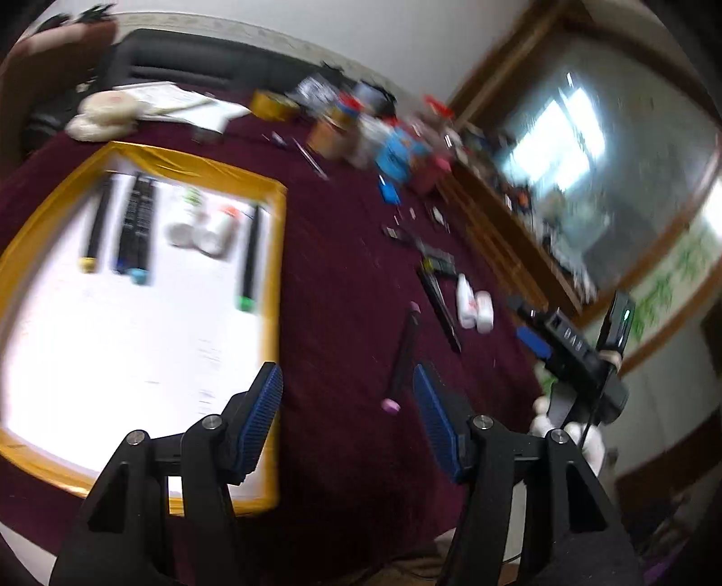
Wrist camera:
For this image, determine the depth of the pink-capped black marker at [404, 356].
approximately 0.292 meters

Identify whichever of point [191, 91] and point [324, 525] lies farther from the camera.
point [191, 91]

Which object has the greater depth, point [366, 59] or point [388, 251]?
point [366, 59]

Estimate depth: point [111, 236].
approximately 0.186 meters

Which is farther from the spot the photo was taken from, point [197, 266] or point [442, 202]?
point [442, 202]

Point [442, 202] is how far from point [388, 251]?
approximately 0.395 meters

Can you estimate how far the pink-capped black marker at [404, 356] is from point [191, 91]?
approximately 0.752 meters

